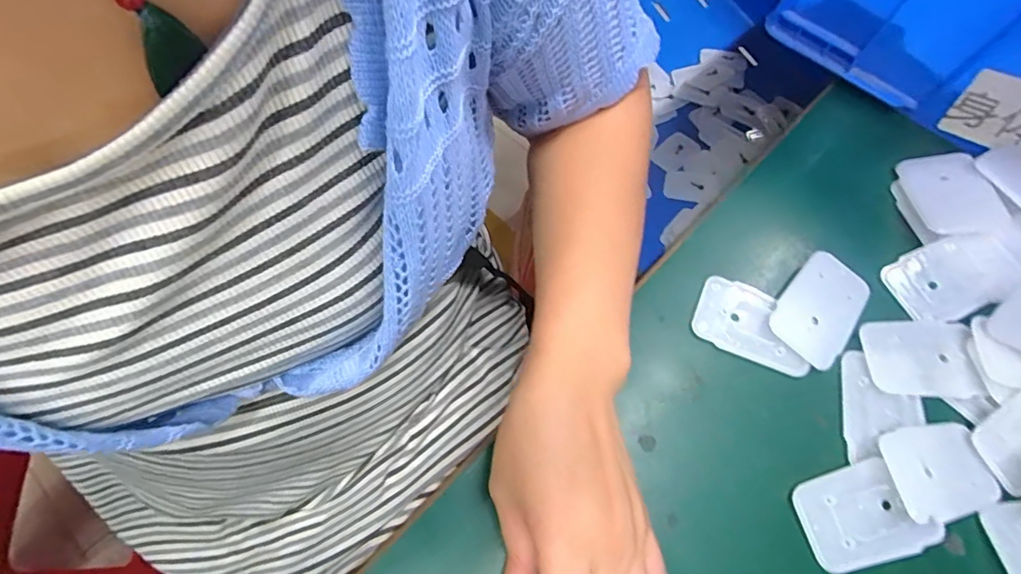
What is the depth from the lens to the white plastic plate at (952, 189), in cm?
33.1
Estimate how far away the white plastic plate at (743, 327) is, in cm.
30.3
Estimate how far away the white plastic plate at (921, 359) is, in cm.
29.4
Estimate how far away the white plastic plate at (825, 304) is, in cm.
30.5
